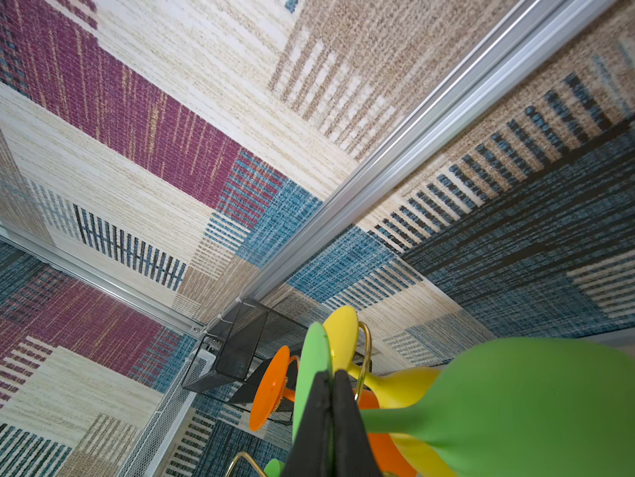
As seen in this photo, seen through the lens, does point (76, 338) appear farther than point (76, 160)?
Yes

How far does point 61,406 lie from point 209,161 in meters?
0.657

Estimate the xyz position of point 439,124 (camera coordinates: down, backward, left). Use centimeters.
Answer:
(-7.8, -19.1, -8.9)

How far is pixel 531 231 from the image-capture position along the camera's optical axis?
0.295 meters

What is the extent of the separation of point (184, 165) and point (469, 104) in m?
0.337

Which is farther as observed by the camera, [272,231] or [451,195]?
[272,231]

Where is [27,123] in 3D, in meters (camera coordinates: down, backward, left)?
(-0.147, -0.382, 0.392)

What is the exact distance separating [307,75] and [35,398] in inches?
32.37

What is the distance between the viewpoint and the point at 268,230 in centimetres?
42.1

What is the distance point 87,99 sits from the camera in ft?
1.069

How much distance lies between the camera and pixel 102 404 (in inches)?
25.49

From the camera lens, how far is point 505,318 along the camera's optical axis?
0.400 metres

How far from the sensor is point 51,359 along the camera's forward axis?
2.088ft

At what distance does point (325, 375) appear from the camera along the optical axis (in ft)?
0.295

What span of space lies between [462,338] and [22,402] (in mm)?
889

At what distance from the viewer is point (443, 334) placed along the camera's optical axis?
479 mm

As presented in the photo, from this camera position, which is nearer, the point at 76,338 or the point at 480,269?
the point at 480,269

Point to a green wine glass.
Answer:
(551, 404)
